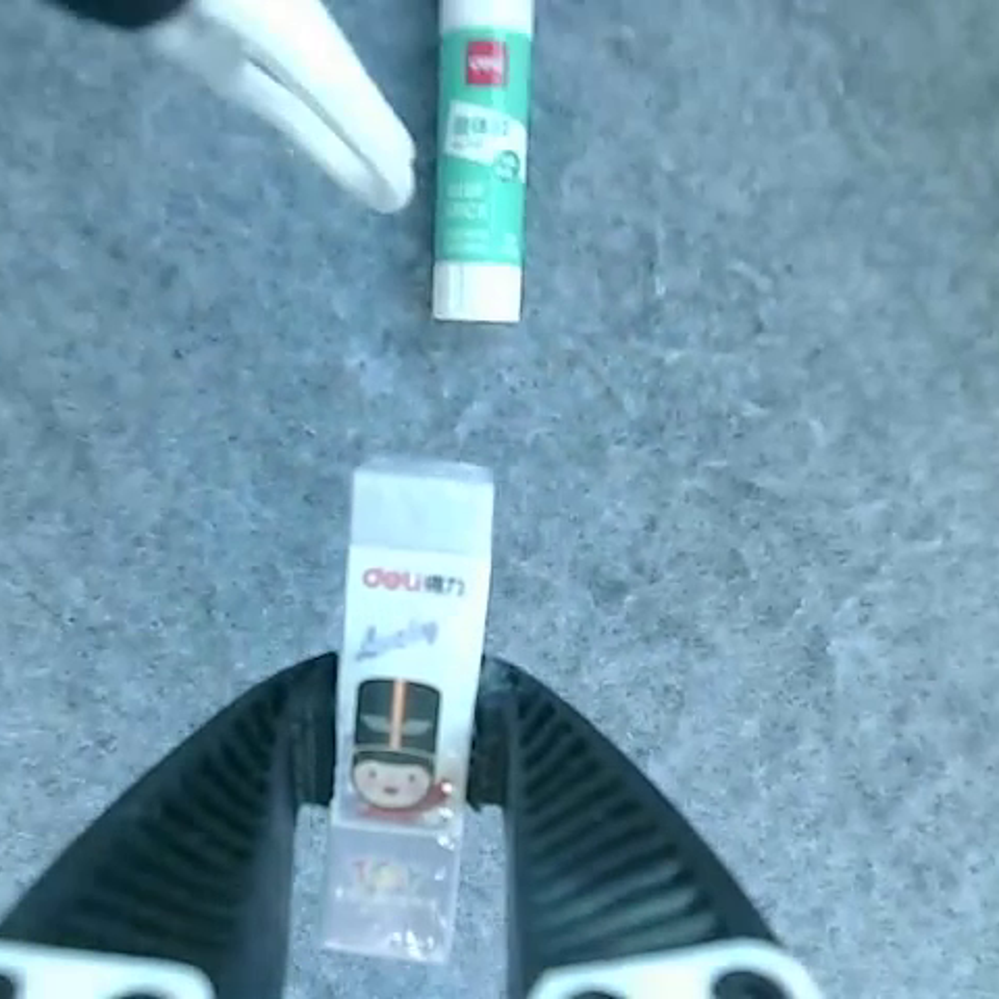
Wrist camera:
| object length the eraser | 2.6 in |
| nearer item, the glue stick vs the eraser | the eraser |
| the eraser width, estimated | 0.7 in |
